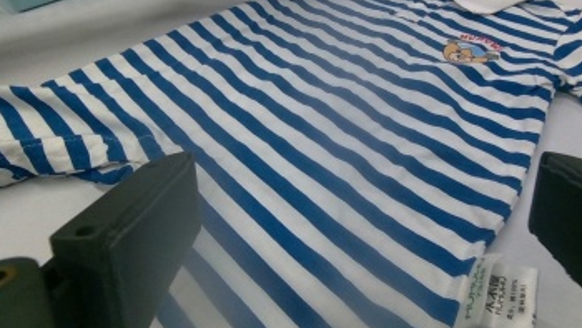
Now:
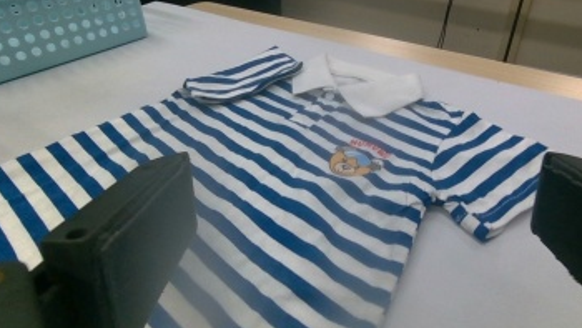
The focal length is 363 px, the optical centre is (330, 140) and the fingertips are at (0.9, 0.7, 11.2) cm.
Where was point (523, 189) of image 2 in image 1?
out of view
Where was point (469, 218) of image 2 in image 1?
out of view
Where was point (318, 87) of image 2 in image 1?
out of view
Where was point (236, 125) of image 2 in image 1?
[341, 20]
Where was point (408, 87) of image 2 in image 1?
out of view
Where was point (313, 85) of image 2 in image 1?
out of view
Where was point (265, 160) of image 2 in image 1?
[378, 49]
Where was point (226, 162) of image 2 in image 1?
[340, 50]
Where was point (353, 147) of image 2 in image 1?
[464, 40]
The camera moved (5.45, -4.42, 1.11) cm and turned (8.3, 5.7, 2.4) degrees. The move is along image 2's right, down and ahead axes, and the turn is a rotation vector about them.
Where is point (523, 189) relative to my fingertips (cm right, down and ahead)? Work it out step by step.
Same point in image 1: out of view, so can't triangulate
Depth: about 23.8 cm
Right of the camera: about 12.8 cm
Down from the camera: about 3.3 cm
From the fingertips = (right, down, depth) - fingertips = (12.8, 3.3, 23.8) - (0.9, 0.7, 11.2) = (11.9, 2.6, 12.6) cm
Would closing now pinch that exact spot? no
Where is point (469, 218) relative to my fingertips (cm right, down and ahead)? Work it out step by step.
Same point in image 1: out of view, so can't triangulate
Depth: about 21.7 cm
Right of the camera = (x - centre x) * depth / focal length = (469 - 330) * 21.7 / 363 = 8.3 cm
Down from the camera = (y - centre y) * depth / focal length = (218 - 140) * 21.7 / 363 = 4.7 cm
From the fingertips = (right, down, depth) - fingertips = (8.3, 4.7, 21.7) - (0.9, 0.7, 11.2) = (7.4, 4.0, 10.5) cm
Would closing now pinch that exact spot? no
